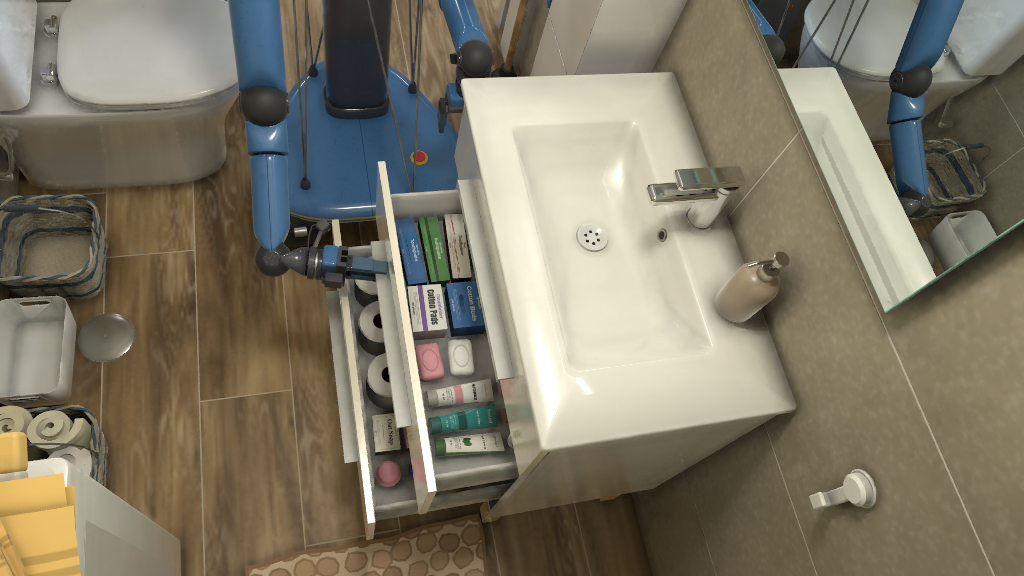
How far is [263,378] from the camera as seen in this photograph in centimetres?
197.5

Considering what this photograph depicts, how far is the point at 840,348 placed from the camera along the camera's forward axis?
1.14 metres

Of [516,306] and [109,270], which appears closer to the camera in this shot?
[516,306]

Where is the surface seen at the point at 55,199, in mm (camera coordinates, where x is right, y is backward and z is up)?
(-1170, -1921, 227)

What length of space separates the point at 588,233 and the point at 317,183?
84.8 cm

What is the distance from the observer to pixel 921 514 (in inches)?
40.00

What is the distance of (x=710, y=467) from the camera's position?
5.170 feet

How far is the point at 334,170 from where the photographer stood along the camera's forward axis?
1.98 meters

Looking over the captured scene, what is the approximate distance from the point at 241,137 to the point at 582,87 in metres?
1.26

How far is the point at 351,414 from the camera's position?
1685 mm

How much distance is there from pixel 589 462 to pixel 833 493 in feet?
1.35

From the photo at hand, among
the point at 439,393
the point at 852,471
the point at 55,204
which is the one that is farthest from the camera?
the point at 55,204

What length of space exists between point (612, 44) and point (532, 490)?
0.93m

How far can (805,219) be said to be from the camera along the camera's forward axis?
1.19 meters

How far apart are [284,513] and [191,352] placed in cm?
49.6

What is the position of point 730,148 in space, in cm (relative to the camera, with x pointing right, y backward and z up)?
(40.2, -138.0, 25.7)

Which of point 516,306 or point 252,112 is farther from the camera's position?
point 252,112

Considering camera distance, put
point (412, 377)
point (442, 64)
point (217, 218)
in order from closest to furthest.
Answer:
point (412, 377), point (217, 218), point (442, 64)

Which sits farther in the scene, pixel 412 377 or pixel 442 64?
pixel 442 64

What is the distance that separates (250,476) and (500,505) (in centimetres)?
66.4

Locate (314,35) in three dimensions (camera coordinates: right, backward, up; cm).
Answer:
(-66.4, -251.9, 84.9)

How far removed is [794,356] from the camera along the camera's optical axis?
1.25 metres

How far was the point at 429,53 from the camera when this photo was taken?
101.44 inches
